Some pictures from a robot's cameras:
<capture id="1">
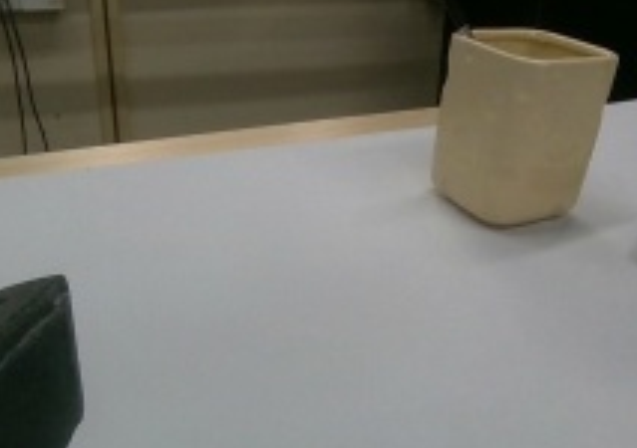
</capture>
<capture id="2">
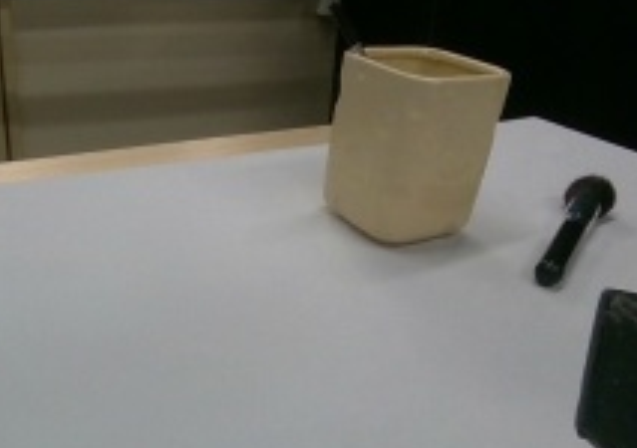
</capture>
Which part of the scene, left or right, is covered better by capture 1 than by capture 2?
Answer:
Left.
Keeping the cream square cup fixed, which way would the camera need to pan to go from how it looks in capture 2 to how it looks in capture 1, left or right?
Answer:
Left.
